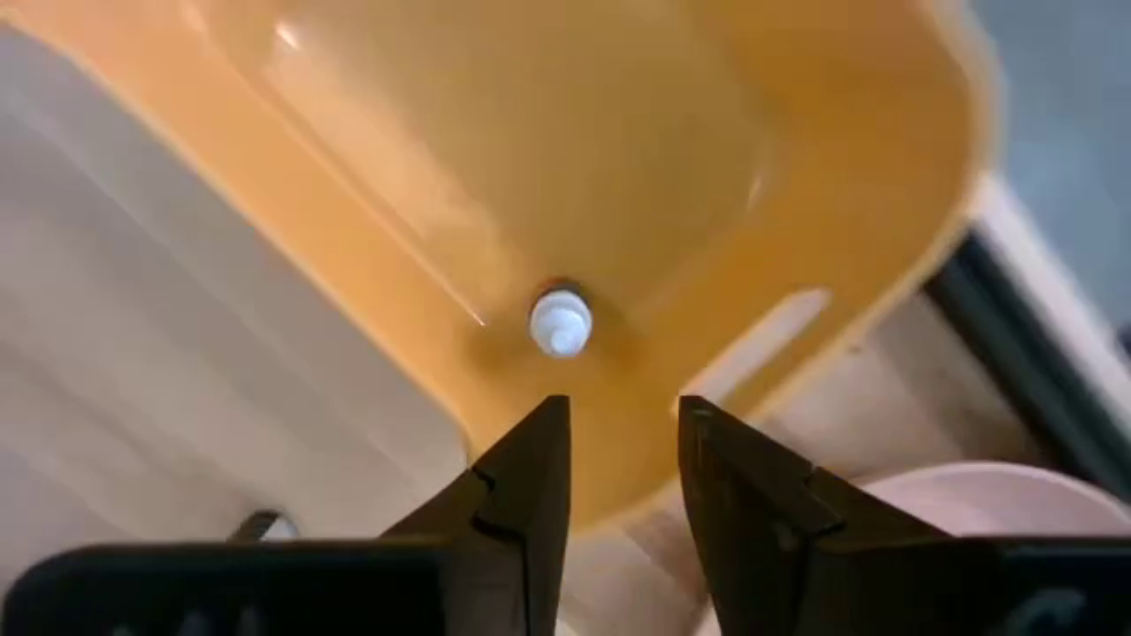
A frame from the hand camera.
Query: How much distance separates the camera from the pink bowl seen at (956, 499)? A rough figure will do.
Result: Somewhere near 0.21 m.
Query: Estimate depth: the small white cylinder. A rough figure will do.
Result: Close to 0.18 m.
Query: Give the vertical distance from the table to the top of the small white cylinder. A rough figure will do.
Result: Its top is 0.02 m up.
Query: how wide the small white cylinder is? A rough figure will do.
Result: I'd estimate 0.02 m.
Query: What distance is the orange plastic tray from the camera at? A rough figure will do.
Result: It's 0.19 m away.
